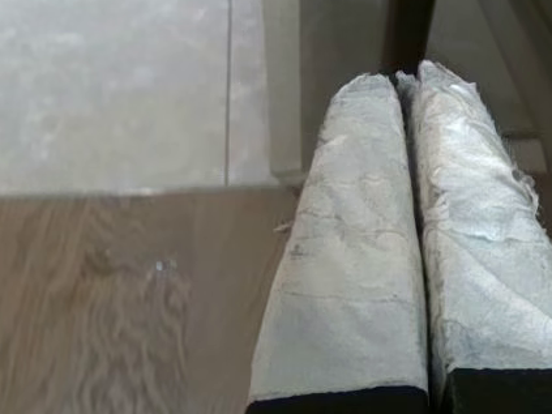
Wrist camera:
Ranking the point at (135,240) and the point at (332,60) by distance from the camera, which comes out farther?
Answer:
the point at (332,60)
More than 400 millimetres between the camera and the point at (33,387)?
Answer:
yes
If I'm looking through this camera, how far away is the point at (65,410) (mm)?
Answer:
895 millimetres
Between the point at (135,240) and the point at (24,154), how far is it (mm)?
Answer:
218 millimetres
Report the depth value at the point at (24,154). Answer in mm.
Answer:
1129 millimetres
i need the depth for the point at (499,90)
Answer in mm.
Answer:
1208 millimetres
